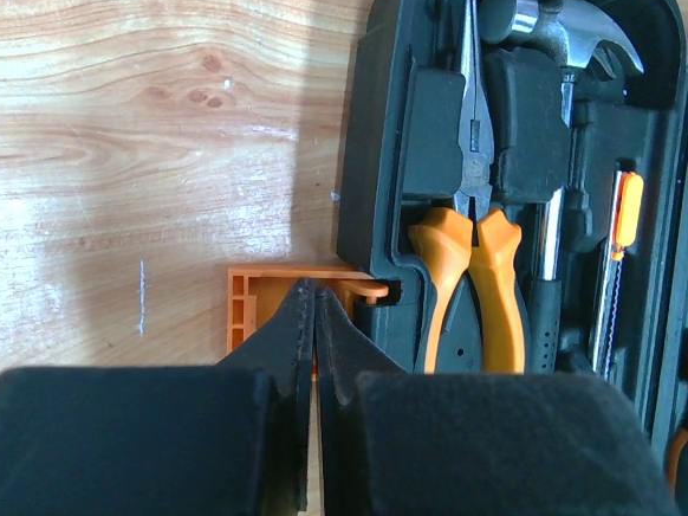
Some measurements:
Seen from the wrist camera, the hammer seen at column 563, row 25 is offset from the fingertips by 9 centimeters right.
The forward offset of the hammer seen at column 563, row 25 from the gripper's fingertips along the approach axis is 8 centimeters.
